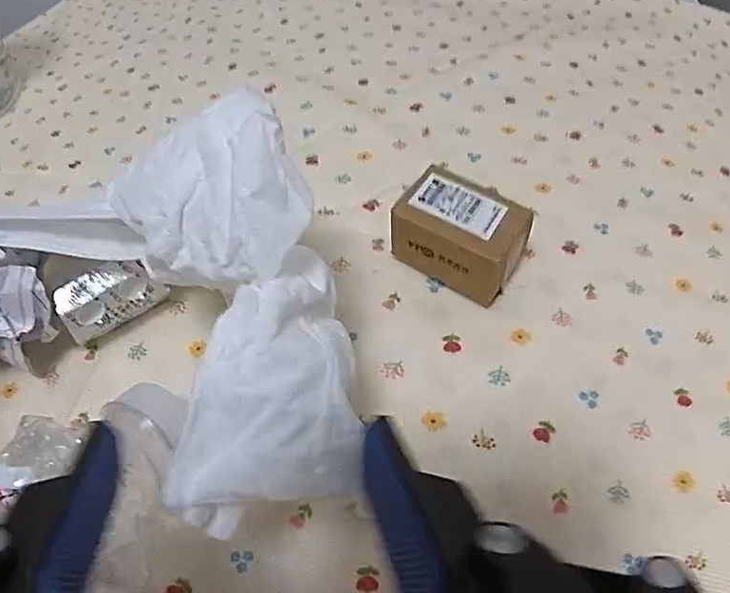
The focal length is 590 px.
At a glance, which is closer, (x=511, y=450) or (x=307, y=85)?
(x=511, y=450)

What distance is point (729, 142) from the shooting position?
0.285m

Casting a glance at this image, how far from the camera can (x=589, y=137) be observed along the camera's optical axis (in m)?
0.287

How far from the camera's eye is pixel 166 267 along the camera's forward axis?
15.7cm

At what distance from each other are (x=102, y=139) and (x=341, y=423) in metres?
0.270

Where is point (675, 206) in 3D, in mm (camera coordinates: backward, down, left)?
(-250, -41, -151)

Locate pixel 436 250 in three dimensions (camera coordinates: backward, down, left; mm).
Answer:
(-212, -16, -26)

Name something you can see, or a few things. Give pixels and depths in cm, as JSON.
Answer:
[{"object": "tissue", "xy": [267, 389], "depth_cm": 12.0}]

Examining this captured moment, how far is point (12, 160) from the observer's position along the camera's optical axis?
1.012ft

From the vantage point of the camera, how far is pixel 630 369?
0.194 metres

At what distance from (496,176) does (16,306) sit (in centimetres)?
21.4

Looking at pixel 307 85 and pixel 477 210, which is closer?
pixel 477 210

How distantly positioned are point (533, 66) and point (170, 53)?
0.257m

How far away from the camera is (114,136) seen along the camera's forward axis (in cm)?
31.6

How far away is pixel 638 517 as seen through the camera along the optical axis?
0.159m

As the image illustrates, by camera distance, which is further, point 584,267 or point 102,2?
point 102,2

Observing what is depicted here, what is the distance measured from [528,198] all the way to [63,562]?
0.235 metres

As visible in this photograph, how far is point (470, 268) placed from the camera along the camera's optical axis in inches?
8.12
